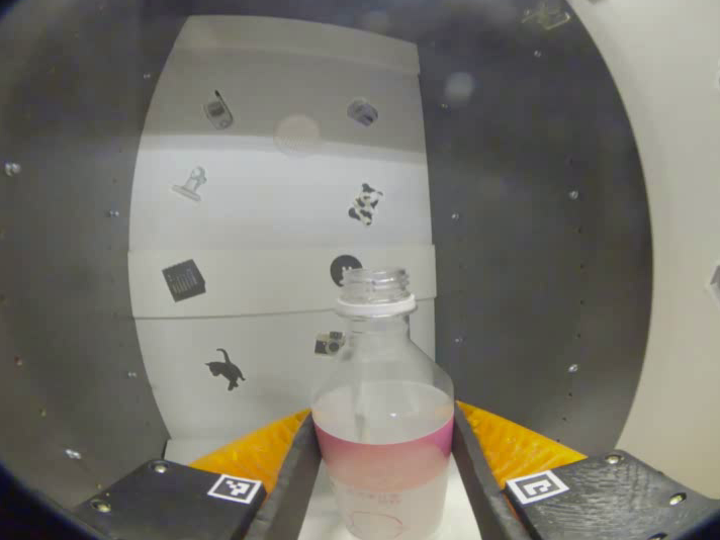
**I'd like the distance from the camera to the spot at pixel (252, 95). Answer in inches. Digits only.**
12.4

**Range to the spot at pixel (596, 348) (inches)? Digits only.**
8.0

**Tell me if the spot at pixel (223, 233) is nearer to the camera than 25 inches. (Y/N)**
Y

**How far is the spot at pixel (459, 48) from me, looking through this camera (inches)? Digits only.**
11.8

**Which one is deeper in the image, the spot at pixel (552, 130) or the spot at pixel (477, 207)?**
spot at pixel (477, 207)

**Find the distance between the spot at pixel (459, 48) and the spot at pixel (180, 174). Answer in inches. Digits only.**
14.7

**Looking at this photo, what's the depth of the spot at pixel (180, 174) (inches)? Digits only.**
11.5

